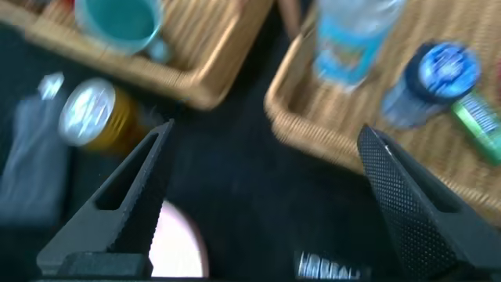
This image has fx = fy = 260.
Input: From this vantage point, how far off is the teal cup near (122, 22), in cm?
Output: 27.9 cm
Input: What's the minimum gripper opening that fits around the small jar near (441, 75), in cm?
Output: 4.4 cm
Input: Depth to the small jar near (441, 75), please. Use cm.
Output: 19.5 cm
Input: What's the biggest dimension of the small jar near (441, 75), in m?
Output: 0.088 m
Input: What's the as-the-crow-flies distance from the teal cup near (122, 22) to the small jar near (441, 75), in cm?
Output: 31.2 cm
